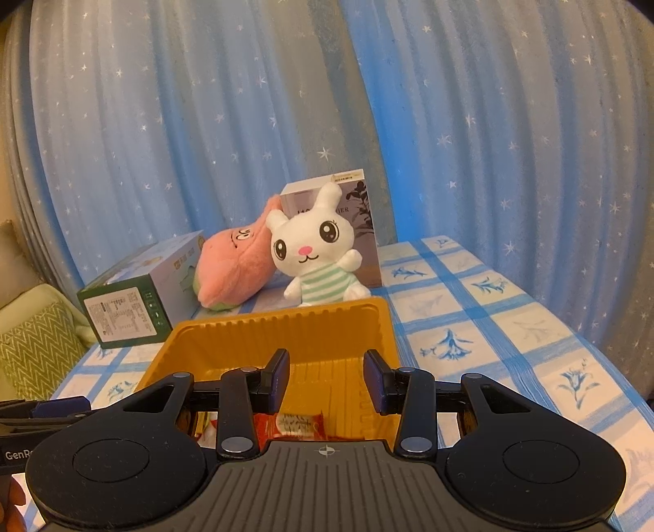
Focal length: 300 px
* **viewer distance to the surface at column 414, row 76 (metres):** 0.542
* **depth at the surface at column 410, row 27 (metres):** 0.482
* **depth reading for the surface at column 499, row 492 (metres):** 0.038
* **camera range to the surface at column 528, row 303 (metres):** 0.371
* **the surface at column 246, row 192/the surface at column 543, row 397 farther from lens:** surface at column 246, row 192
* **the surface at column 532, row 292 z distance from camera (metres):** 0.653
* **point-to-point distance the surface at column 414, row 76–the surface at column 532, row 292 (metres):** 0.594
